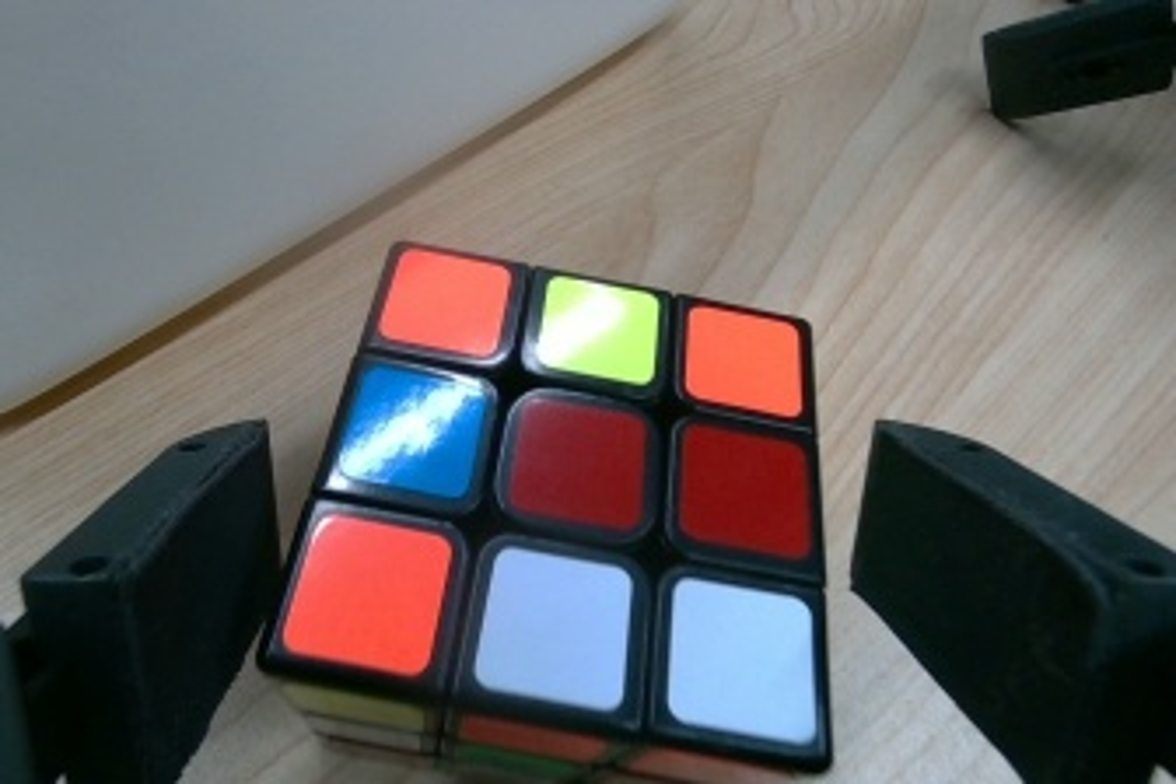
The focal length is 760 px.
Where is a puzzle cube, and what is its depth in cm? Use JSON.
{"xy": [547, 628], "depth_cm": 6.4}
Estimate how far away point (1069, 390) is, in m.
0.171
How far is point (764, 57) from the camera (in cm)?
22.3
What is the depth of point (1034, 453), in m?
0.161
